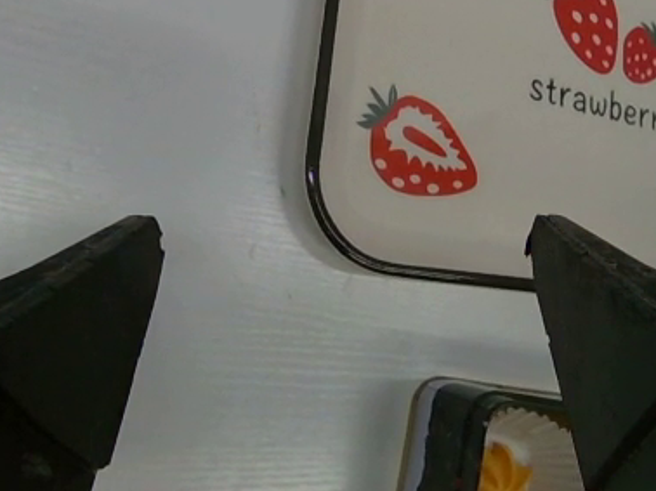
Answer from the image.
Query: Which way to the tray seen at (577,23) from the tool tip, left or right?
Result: right
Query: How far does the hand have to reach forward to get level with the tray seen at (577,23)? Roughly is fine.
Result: approximately 8 inches
